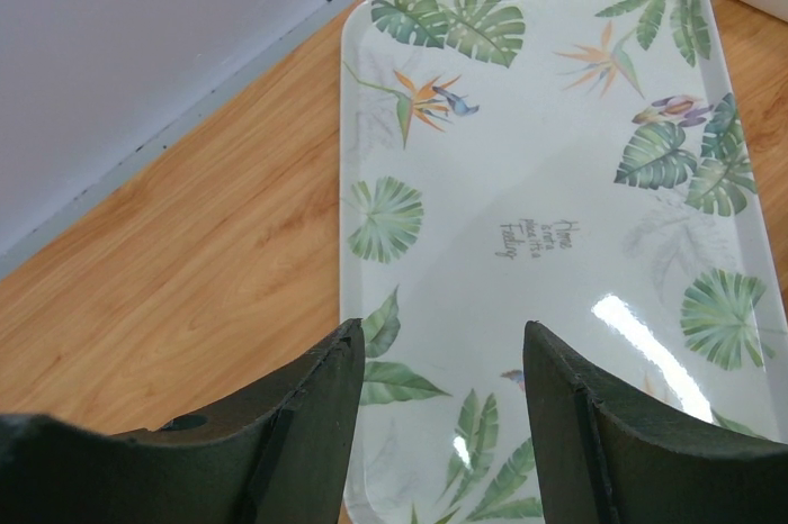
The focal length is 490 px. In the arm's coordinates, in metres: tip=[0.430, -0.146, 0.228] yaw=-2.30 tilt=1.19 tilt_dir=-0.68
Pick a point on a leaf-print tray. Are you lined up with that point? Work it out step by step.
Leaf-print tray: at (552, 202)
Going straight down, the gripper lands at: (480, 383)
Offset right in the picture ≈ 0.056 m
Offset up in the picture ≈ 0.135 m
Picture right, in the arm's axes = (cos(yaw), sin(yaw)) = (cos(-2.30), sin(-2.30)) = (-0.666, -0.746)
Picture up, in the arm's axes = (-sin(yaw), cos(yaw)) = (0.746, -0.666)
Move = offset right × picture right + offset up × picture up = 0.056 × (-0.666, -0.746) + 0.135 × (0.746, -0.666) = (0.063, -0.132) m
New position = tip + move = (0.430, -0.146) + (0.063, -0.132) = (0.493, -0.278) m
Length of the move = √(0.063² + (-0.132)²) = 0.146 m
Lined up (within 0.02 m)? 0.146 ≥ 0.02, so no
